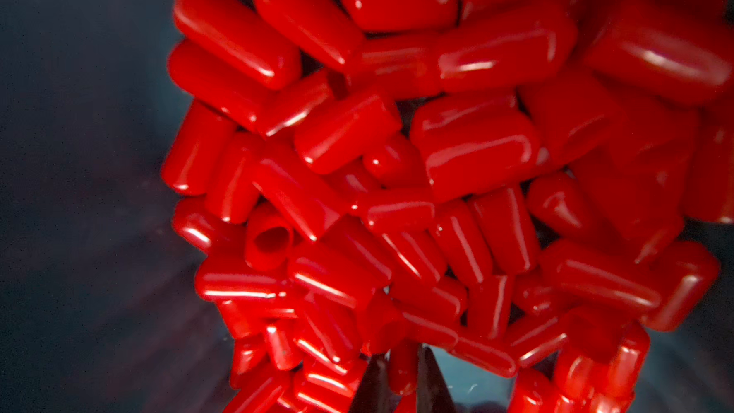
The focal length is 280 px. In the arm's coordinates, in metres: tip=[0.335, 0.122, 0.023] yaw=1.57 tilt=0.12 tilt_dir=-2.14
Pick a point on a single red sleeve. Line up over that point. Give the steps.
Single red sleeve: pixel (402, 374)
Spot straight below the gripper: (400, 366)
Error right in the image ≈ 0.001 m
Error up in the image ≈ 0.003 m
Image right, in the arm's axes = (cos(yaw), sin(yaw)) = (cos(1.57), sin(1.57)) = (0.001, 1.000)
Image up, in the arm's axes = (-sin(yaw), cos(yaw)) = (-1.000, 0.001)
Move = error right · image right + error up · image up = 0.001 · (0.001, 1.000) + 0.003 · (-1.000, 0.001) = (-0.003, 0.001) m
New position = tip + move = (0.335, 0.122) + (-0.003, 0.001) = (0.332, 0.123) m
Distance to move = √((-0.003)² + 0.001²) = 0.003 m
Already lined up (within 0.02 m)? 0.003 < 0.02, so yes
